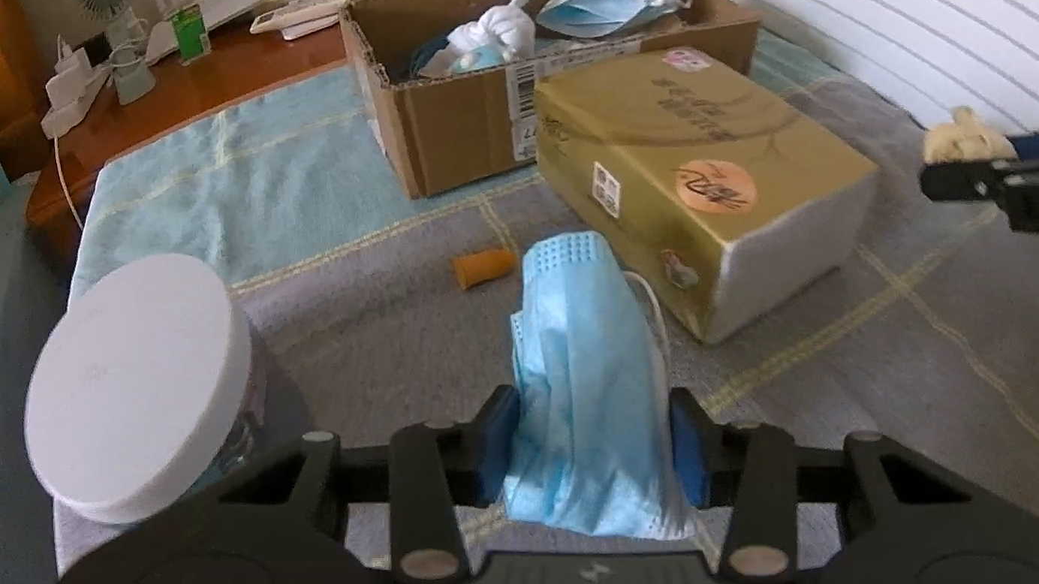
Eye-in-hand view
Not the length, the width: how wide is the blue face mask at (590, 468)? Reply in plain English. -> I'd estimate 3.7 cm.
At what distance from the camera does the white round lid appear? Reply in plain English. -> Close to 12.6 cm.
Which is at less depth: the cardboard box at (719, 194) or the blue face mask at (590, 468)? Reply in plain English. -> The nearer one is the blue face mask.
